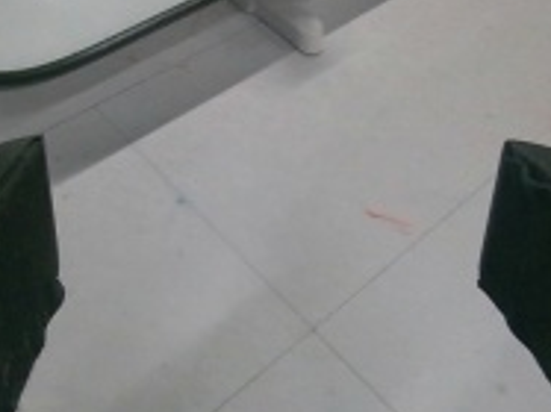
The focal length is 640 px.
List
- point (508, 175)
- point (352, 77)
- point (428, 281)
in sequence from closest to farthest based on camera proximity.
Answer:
1. point (508, 175)
2. point (428, 281)
3. point (352, 77)

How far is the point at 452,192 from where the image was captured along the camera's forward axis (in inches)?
7.47

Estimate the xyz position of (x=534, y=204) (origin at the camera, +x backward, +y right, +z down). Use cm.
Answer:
(-9.7, 3.8, 0.0)

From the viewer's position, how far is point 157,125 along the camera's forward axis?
186 millimetres

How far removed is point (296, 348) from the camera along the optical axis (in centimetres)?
15.1

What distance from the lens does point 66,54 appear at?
153 mm

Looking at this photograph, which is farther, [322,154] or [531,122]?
[531,122]

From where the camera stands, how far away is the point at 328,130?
0.196m

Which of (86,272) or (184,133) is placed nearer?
(86,272)

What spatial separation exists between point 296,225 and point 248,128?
36 mm

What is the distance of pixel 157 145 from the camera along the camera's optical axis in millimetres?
181

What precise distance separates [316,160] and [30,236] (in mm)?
107

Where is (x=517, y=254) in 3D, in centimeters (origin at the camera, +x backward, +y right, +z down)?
(-10.1, 3.7, 0.8)

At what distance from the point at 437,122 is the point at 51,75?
0.118 m

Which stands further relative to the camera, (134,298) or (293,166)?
(293,166)

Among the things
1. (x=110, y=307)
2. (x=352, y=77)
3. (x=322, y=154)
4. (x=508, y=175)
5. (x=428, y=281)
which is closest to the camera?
(x=508, y=175)

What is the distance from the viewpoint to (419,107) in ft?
0.686

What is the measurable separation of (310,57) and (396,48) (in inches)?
1.24

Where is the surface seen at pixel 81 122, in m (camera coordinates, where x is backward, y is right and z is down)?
(-0.182, -0.056, -0.024)

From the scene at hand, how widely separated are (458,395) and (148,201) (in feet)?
0.300

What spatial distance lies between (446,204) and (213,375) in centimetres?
8.5

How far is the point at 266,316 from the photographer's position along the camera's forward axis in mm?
155

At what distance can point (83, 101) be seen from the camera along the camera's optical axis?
7.36 inches
